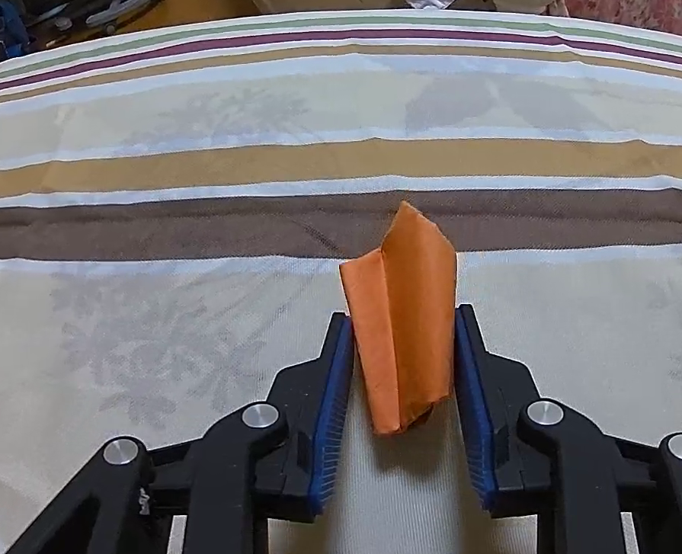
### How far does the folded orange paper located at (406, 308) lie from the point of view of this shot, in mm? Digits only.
111

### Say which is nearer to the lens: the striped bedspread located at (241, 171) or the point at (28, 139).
striped bedspread located at (241, 171)

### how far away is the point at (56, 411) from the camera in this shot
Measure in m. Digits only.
0.131

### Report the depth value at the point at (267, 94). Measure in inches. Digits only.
8.6

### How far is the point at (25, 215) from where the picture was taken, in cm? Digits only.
18.3

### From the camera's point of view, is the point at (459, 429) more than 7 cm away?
yes

